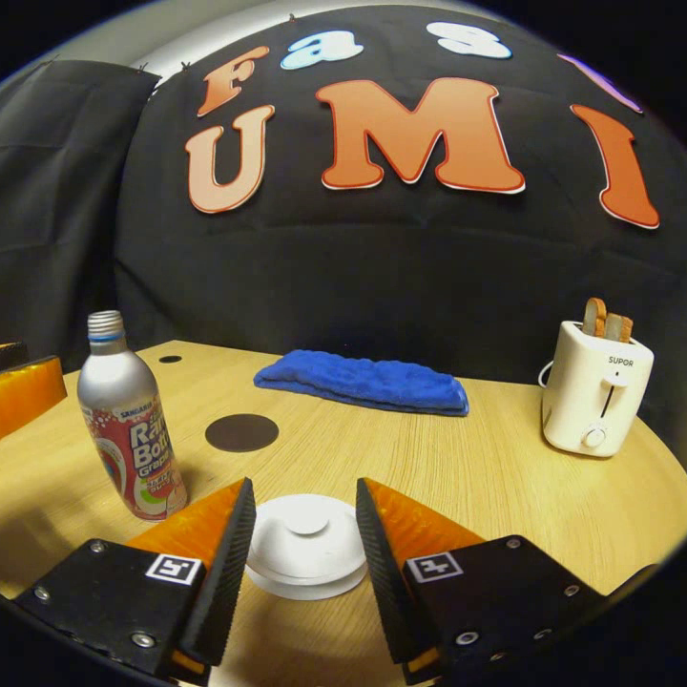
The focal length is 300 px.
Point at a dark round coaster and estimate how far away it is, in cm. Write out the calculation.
Location: (240, 433)
Opposite edges: (205, 432), (279, 432)
Size in the image = 279 − 205 = 74 px
Actual size ≈ 9.5 cm
Distance from the camera = focal length × actual size ÷ size in the image = 300 × 9.5 ÷ 74 = 38.5 cm
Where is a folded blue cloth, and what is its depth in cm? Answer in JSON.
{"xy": [362, 380], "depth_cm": 48.2}
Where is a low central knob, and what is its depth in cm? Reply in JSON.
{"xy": [308, 521], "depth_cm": 15.0}
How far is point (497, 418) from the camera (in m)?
0.383
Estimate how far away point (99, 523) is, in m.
0.188
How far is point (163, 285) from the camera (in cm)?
82.2
